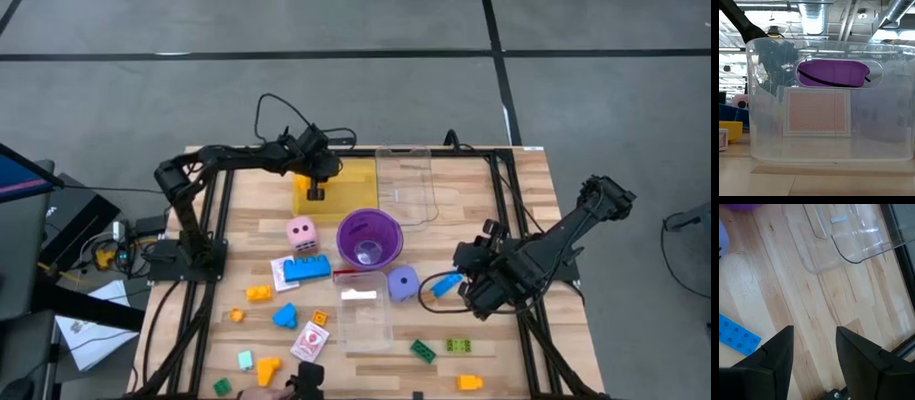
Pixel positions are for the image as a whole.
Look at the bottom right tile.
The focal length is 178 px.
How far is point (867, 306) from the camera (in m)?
0.39
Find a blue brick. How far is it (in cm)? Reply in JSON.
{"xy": [725, 330], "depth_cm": 24.9}
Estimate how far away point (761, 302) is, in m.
0.29
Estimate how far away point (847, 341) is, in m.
0.09
